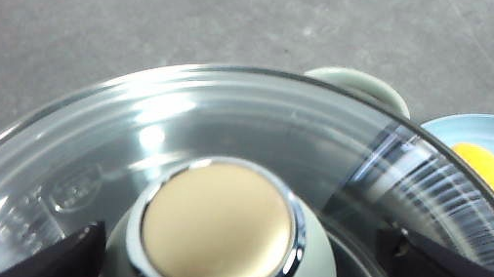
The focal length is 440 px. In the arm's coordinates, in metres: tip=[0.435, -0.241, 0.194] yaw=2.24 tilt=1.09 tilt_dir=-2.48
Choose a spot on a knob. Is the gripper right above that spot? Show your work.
Knob: pixel (218, 261)
Going straight down, the gripper lands at: (243, 233)
Error right in the image: about -0.006 m
Error up in the image: about -0.019 m
Image right, in the arm's axes = (cos(yaw), sin(yaw)) = (cos(2.24), sin(2.24)) = (-0.620, 0.784)
Image up, in the arm's axes = (-sin(yaw), cos(yaw)) = (-0.784, -0.620)
Move = error right * image right + error up * image up = -0.006 * (-0.620, 0.784) + (-0.019) * (-0.784, -0.620) = (0.019, 0.007) m
Target = tip + move = (0.435, -0.241) + (0.019, 0.007) = (0.454, -0.234) m
Length of the move = sqrt(0.019^2 + 0.007^2) = 0.02025 m
Lined up (within 0.02 m)? 0.02025 >= 0.02, so no
